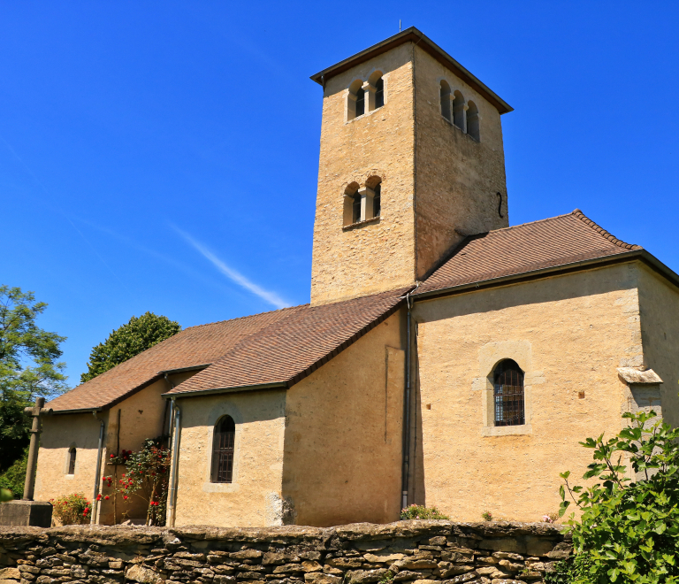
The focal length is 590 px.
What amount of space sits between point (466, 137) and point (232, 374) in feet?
34.0

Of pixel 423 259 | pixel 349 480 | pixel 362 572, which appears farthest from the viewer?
pixel 423 259

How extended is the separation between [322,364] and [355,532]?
5.57 metres

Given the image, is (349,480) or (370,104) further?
(370,104)

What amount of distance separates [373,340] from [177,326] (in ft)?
73.7

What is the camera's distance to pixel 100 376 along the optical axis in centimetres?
2164

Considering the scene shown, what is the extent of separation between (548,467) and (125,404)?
11.7m

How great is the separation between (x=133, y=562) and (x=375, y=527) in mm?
3086

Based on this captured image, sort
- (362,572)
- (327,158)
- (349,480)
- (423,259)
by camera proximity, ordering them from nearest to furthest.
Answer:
(362,572), (349,480), (423,259), (327,158)

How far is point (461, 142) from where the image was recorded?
17875 millimetres

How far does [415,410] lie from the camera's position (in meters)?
13.5

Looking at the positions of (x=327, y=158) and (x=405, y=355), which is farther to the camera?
(x=327, y=158)

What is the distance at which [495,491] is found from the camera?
11609mm

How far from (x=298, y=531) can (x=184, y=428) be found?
7.38m

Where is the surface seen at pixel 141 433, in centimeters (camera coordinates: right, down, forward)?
(-577, 412, 1731)

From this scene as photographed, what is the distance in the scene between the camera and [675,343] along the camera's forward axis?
474 inches

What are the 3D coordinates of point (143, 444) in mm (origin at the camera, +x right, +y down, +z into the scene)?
(-5673, 4418, 17172)

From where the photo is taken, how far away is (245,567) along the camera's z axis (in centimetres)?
673

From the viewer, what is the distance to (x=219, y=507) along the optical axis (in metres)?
12.2

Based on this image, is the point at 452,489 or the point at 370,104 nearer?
the point at 452,489

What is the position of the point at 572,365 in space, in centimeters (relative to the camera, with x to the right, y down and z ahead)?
(439, 139, 1117)

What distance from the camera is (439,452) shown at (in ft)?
41.8

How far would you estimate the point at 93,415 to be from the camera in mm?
17188
